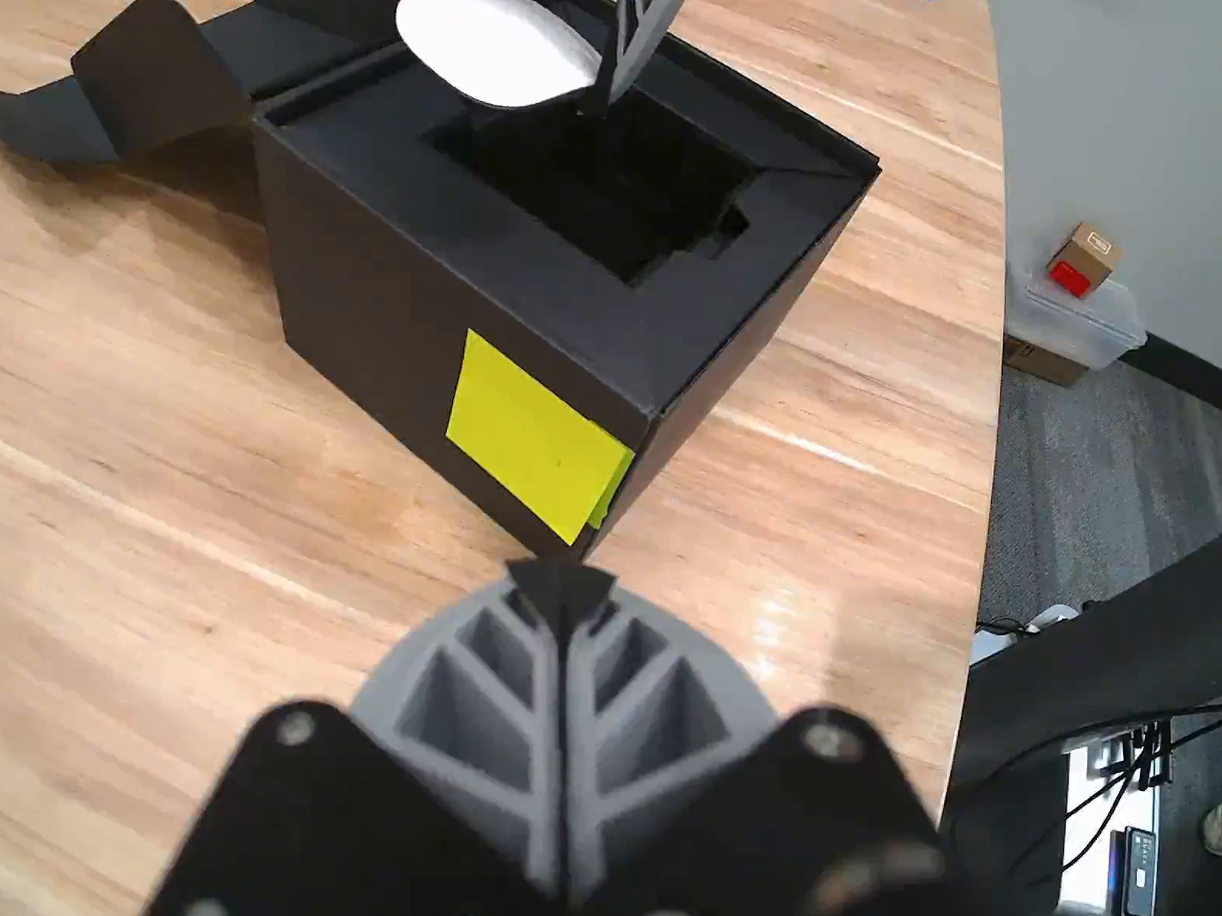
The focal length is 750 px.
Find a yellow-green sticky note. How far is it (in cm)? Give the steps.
Pixel: (533, 451)
Edge pixels: (454, 396), (607, 512)
Size in the image = sqrt((607 - 454)**2 + (512 - 396)**2) = 192 px
Physical size ~ 8.4 cm
Distance = focal length * physical size / size in the image = 750 * 8.4 / 192 = 32.8 cm
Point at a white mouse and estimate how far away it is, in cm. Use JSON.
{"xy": [490, 56], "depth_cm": 22.4}
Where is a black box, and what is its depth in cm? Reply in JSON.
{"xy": [415, 302], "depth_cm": 31.2}
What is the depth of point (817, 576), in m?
0.404
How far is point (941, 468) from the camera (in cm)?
46.7
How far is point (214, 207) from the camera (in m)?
0.474
